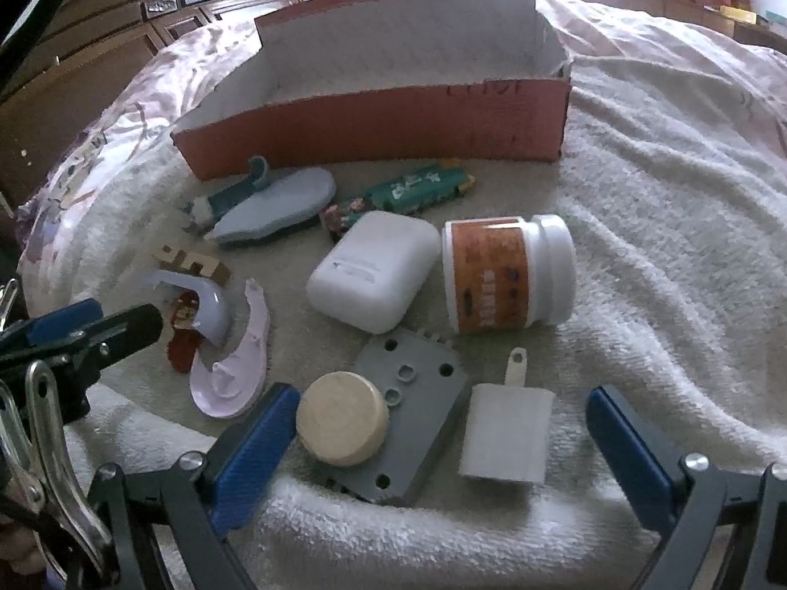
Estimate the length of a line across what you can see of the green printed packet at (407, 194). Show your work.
Actual size ≈ 7.7 cm
Endpoints: (324, 226), (467, 172)
Size in pixels = √((467 - 324)² + (226 - 172)²) = 153 px
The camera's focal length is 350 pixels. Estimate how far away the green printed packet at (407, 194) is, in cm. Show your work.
Depth = focal length · actual size / size in pixels = 350 · 7.7 / 153 = 17.6 cm
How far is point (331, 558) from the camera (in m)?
0.074
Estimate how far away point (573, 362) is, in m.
0.122
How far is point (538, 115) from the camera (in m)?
0.164
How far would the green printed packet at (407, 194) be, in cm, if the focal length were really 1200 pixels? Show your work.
Depth = focal length · actual size / size in pixels = 1200 · 7.7 / 153 = 60.4 cm
